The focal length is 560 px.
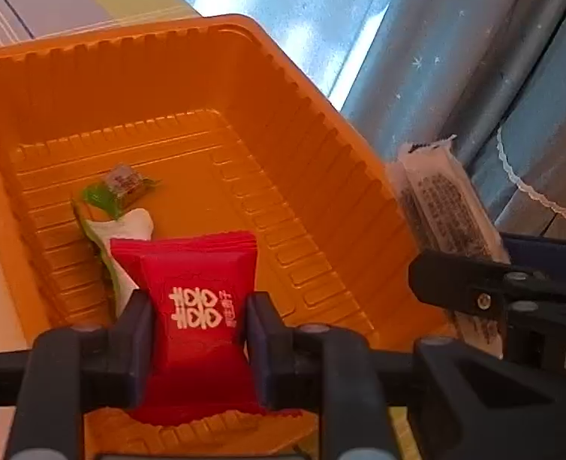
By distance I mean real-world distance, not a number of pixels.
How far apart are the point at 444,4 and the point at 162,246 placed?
1.140 metres

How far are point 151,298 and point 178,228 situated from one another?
0.201m

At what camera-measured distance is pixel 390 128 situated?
137.6 cm

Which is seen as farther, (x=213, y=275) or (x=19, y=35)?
(x=19, y=35)

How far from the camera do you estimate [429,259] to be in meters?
0.198

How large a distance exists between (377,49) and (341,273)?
94.0cm

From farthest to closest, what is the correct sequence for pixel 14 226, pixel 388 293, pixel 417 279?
1. pixel 388 293
2. pixel 14 226
3. pixel 417 279

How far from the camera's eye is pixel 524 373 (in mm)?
88

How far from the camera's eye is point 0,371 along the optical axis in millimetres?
88

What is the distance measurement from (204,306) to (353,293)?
0.210 m

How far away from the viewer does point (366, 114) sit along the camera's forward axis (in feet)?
4.416

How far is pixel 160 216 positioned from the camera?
1.121 ft

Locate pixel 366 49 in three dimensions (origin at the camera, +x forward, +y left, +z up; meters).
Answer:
(1.150, -0.185, 0.377)

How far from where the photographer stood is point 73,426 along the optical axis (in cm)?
6.8

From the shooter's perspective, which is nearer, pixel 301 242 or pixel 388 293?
pixel 388 293

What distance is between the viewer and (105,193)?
0.322 m

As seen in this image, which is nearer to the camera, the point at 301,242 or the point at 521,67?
the point at 301,242

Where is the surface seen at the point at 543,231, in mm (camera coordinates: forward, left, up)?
(1212, -609, -16)

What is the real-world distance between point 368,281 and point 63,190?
0.638 ft

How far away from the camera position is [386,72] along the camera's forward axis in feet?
4.081

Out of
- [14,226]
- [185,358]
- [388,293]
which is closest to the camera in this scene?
[185,358]

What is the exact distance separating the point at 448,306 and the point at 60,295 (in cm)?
20.2

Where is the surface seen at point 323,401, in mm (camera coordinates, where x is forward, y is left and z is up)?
(82, -7, -26)
